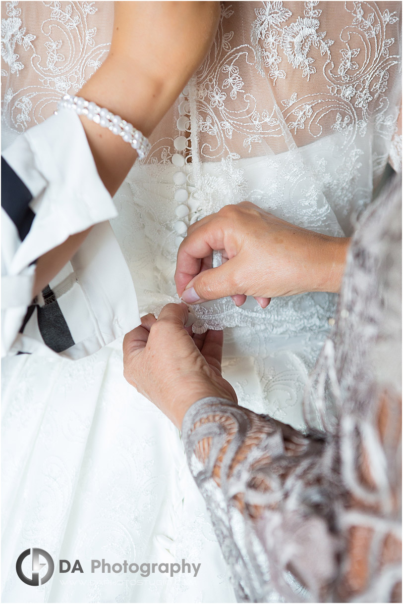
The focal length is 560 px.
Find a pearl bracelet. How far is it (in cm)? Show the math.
Location: (107, 122)
Edges: (63, 96), (150, 147)
Size in pixels = sqrt((150 - 63)^2 + (147 - 96)^2) = 101 px
True size: about 6.8 cm
Depth = focal length * true size / size in pixels = 560 * 6.8 / 101 = 37.7 cm
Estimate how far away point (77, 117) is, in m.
0.374
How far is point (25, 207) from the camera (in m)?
0.350
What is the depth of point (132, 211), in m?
0.508
